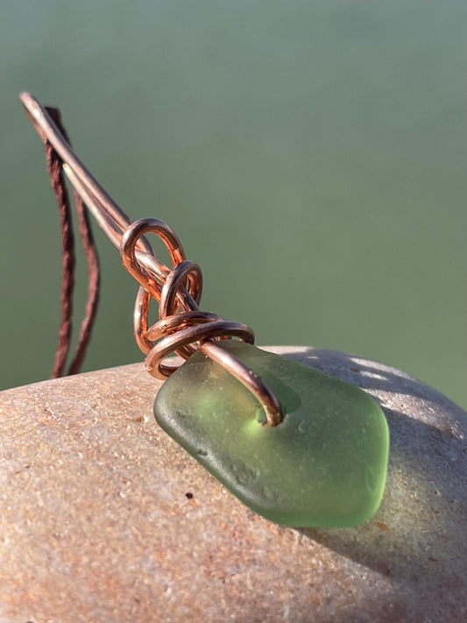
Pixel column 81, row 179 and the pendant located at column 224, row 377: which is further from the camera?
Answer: pixel column 81, row 179
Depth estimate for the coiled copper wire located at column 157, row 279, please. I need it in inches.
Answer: around 4.2 in
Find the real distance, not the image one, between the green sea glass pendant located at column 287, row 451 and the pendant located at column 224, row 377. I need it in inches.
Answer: around 0.4 in
